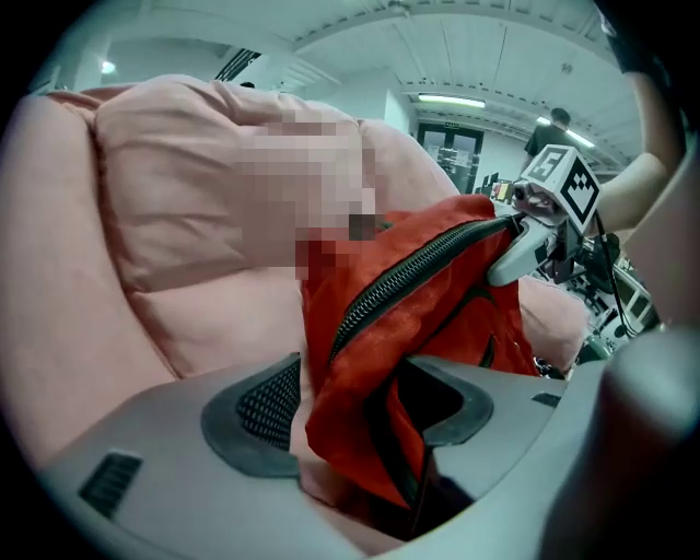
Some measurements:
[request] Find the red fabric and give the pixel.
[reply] (361, 384)
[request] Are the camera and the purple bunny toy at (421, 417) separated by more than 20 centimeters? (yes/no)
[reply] I can't find the purple bunny toy in this picture.
